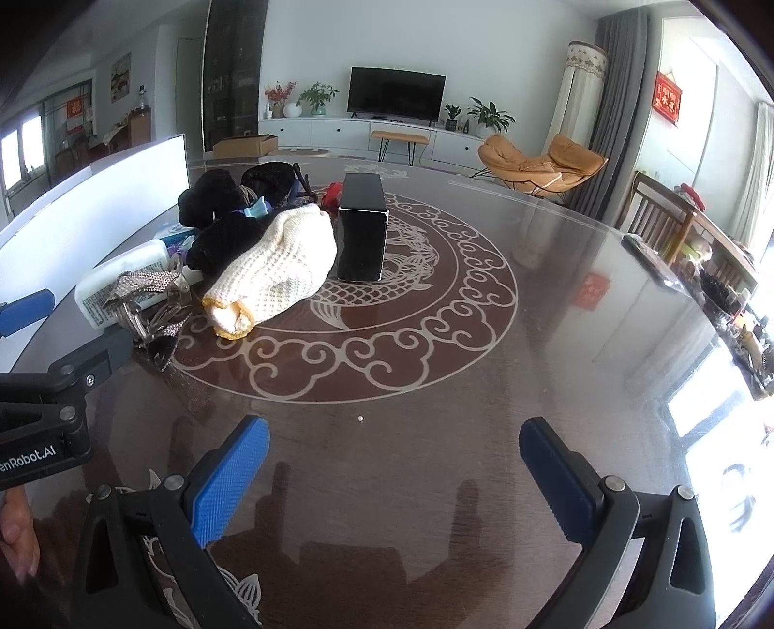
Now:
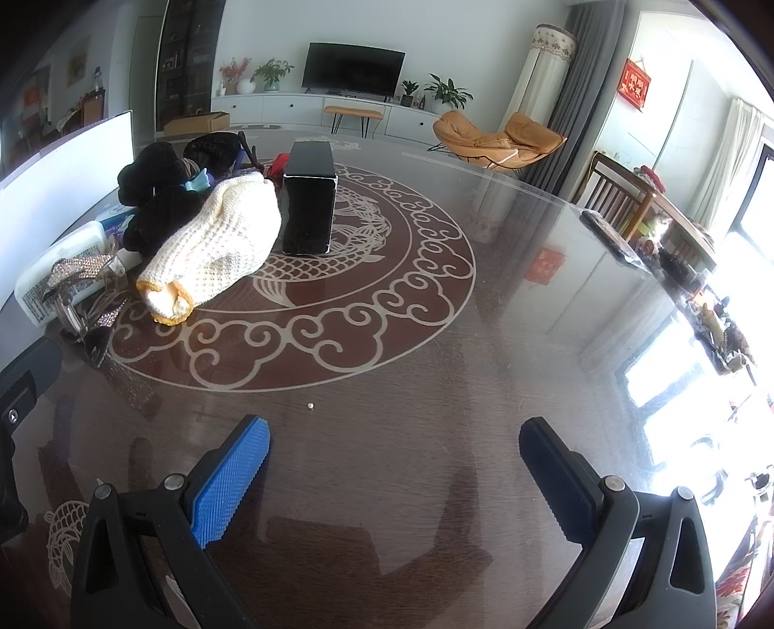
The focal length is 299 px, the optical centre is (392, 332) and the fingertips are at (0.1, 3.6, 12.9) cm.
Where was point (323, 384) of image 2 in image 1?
[373, 400]
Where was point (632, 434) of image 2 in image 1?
[673, 463]
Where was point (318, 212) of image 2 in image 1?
[371, 243]
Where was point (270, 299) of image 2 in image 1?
[325, 321]
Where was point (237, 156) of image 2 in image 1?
[292, 185]
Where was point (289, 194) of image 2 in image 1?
[344, 225]
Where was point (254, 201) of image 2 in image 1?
[312, 231]
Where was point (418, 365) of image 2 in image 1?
[460, 386]
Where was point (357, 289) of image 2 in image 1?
[407, 315]
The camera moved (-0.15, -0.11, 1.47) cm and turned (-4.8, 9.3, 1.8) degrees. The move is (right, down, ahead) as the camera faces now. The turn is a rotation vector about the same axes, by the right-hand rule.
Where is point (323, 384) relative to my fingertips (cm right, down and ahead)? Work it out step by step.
Same point in image 1: (373, 400)
Lens distortion: small
Without the rotation = (373, 400) rotated by (4.8, -9.3, -1.8) degrees = (326, 377)
Parallax in y = 377 − 384 = -7 px, too small to triangulate
Estimated depth ≈ 13.5 cm
Right of the camera = (x − centre x) × depth / focal length = (323 − 392) × 13.5 / 299 = -3.1 cm
Down from the camera = (y − centre y) × depth / focal length = (384 − 332) × 13.5 / 299 = 2.3 cm
From the fingertips = (right, down, depth) − fingertips = (-3.1, 2.3, 13.5) − (0.1, 3.6, 12.9) = (-3.2, -1.3, 0.6) cm
If I closed now, would that point be between the fingertips? maybe
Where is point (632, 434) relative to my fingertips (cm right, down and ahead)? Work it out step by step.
Same point in image 1: (673, 463)
Lens distortion: too large to triangulate
Estimated depth ≈ 15.2 cm
Right of the camera ≈ 17.2 cm
Down from the camera ≈ 7.3 cm
From the fingertips = (right, down, depth) − fingertips = (17.2, 7.3, 15.2) − (0.1, 3.6, 12.9) = (17.1, 3.7, 2.3) cm
If I closed now, would that point be between the fingertips? no
